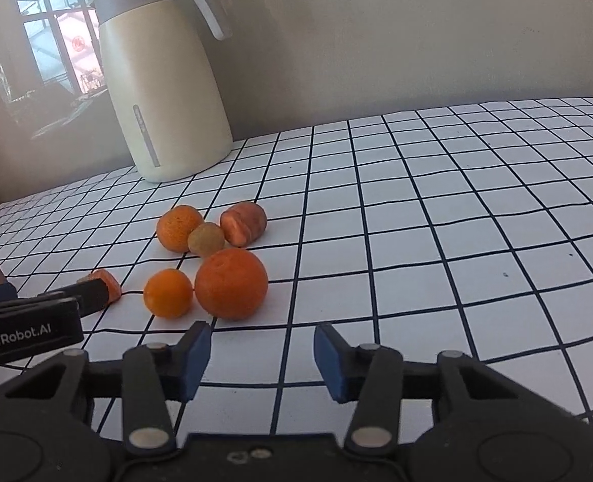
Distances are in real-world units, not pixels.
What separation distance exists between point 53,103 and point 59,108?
16 millimetres

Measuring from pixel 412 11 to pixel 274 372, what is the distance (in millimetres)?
470

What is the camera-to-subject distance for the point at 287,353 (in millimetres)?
186

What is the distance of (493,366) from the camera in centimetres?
14.9

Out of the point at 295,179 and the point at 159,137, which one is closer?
the point at 295,179

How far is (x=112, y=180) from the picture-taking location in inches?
19.91

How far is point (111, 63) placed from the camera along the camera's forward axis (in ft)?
1.199

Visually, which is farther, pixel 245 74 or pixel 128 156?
pixel 128 156

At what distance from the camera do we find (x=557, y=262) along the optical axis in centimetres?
18.9

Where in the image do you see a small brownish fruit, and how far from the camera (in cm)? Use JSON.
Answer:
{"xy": [206, 240], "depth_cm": 26.6}

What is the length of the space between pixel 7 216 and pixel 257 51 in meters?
0.501

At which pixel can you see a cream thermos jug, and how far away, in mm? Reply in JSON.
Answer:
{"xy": [162, 74], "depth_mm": 370}

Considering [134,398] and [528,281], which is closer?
[134,398]

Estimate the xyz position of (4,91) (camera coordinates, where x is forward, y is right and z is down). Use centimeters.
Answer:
(51.0, -53.9, -28.3)

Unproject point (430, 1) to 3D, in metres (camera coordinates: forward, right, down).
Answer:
(0.407, 0.185, -0.314)

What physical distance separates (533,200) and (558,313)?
0.386 ft

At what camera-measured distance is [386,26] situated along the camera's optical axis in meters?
0.434

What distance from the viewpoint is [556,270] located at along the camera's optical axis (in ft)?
0.604

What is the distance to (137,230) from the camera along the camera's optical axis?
343 mm
